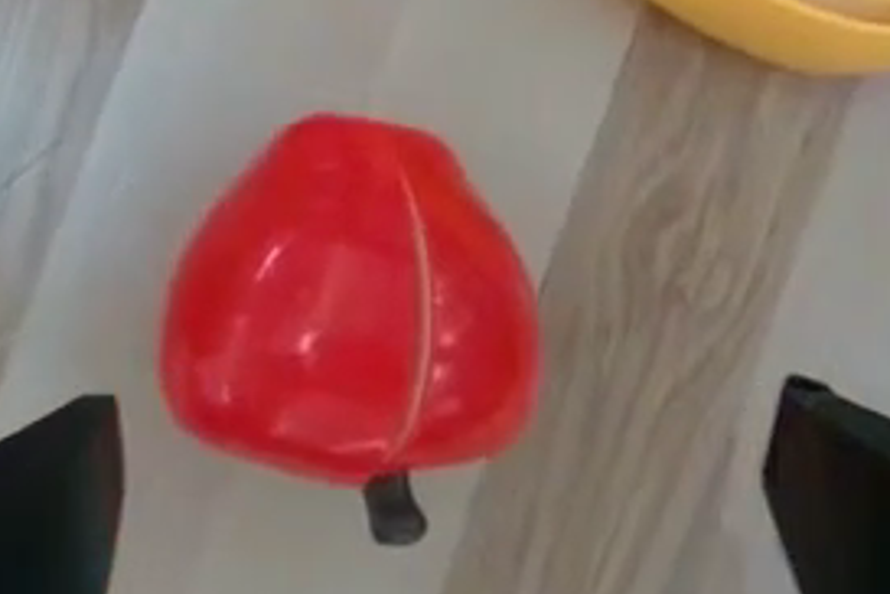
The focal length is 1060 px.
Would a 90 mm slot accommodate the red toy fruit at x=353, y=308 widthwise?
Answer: Yes
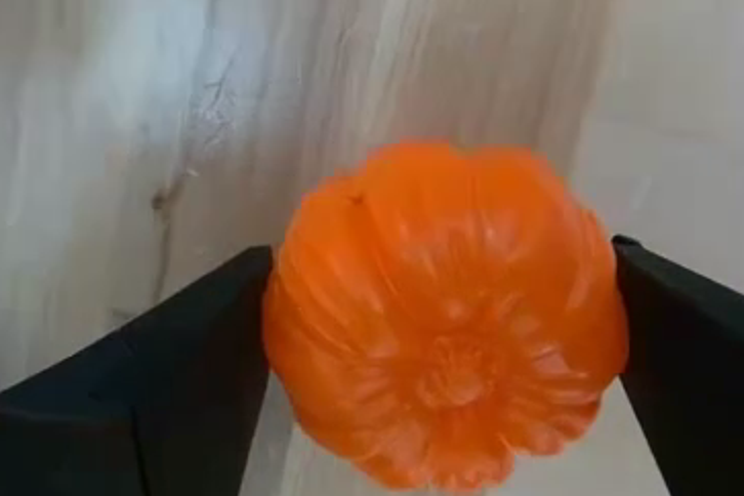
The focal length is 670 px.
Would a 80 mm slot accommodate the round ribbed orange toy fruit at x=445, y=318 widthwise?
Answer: Yes
